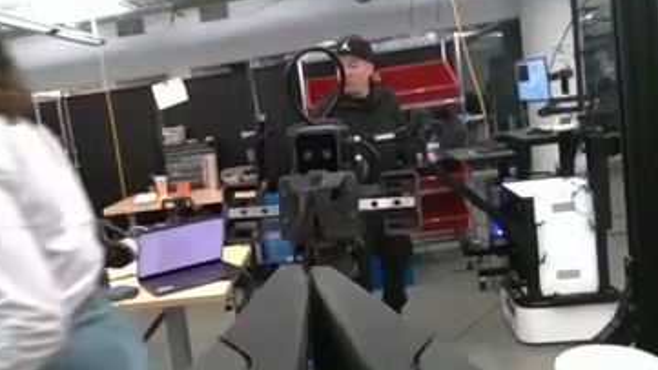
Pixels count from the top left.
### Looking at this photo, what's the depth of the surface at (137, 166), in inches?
In this image, the depth of the surface at (137, 166) is roughly 188.9 in.

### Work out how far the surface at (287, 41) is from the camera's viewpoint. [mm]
The camera is separated from the surface at (287, 41) by 5095 mm.

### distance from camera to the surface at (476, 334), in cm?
From the viewpoint of this photo, the surface at (476, 334) is 336.4 cm away.

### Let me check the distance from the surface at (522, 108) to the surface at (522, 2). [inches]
The segment joining the surface at (522, 108) and the surface at (522, 2) has a length of 54.1 in.

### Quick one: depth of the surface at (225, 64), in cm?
The distance from the camera to the surface at (225, 64) is 502.2 cm.

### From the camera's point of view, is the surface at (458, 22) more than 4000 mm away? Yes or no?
yes

